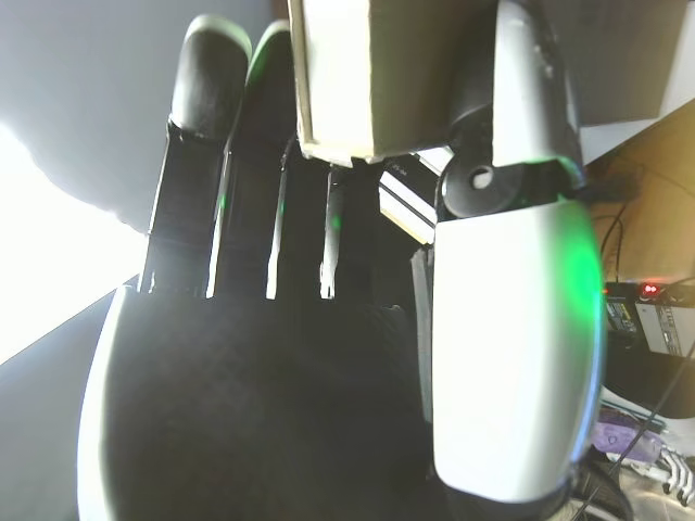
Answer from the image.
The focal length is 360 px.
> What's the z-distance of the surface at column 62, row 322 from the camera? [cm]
The range from the camera to the surface at column 62, row 322 is 48.0 centimeters.
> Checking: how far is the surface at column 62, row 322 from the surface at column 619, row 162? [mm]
The distance of the surface at column 62, row 322 from the surface at column 619, row 162 is about 1235 millimeters.
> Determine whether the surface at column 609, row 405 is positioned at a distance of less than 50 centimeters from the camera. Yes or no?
No
